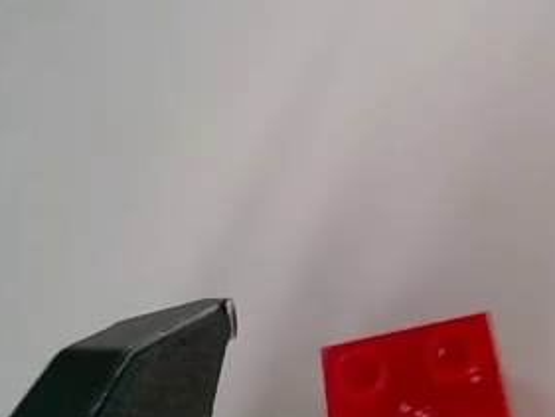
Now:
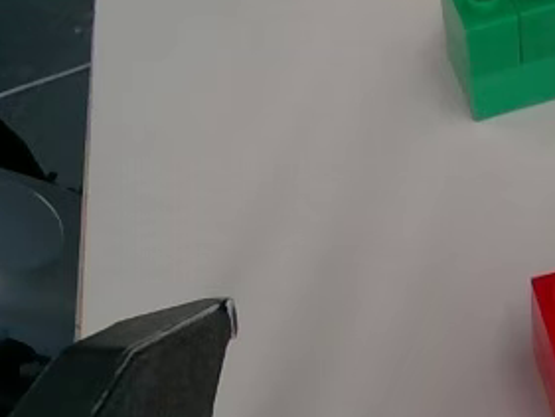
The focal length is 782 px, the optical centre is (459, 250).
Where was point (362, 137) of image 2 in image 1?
[227, 138]
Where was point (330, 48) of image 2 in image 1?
[207, 25]
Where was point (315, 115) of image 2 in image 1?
[179, 109]
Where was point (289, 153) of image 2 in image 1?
[145, 155]
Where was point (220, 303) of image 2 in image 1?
on the gripper
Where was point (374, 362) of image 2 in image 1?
out of view
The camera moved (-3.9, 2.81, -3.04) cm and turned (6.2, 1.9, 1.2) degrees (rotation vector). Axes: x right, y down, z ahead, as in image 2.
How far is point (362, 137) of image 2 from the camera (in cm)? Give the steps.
In image 1: (227, 138)
Lens distortion: small
Without the rotation = (227, 138) rotated by (-6.2, -1.9, -1.2) degrees = (199, 228)
Shift in x = 199 - 362 = -163 px
Pixels from centre = 199 - 459 = -260 px
Depth = (focal length · move right - pixels from centre · move ahead) / shift = (782 · (-3.9) - (-260) · (-3.04)) / (-163) = (-3049.8 - 790.4) / (-163) = -3840.2 / (-163) = 23.6 cm
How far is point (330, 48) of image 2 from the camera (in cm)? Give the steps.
In image 1: (207, 25)
Lens distortion: small
Without the rotation = (207, 25) rotated by (-6.2, -1.9, -1.2) degrees = (181, 118)
Shift in x = 181 - 330 = -149 px
Pixels from centre = 181 - 459 = -278 px
Depth = (focal length · move right - pixels from centre · move ahead) / shift = (782 · (-3.9) - (-278) · (-3.04)) / (-149) = (-3049.8 - 845.12) / (-149) = -3894.92 / (-149) = 26.1 cm
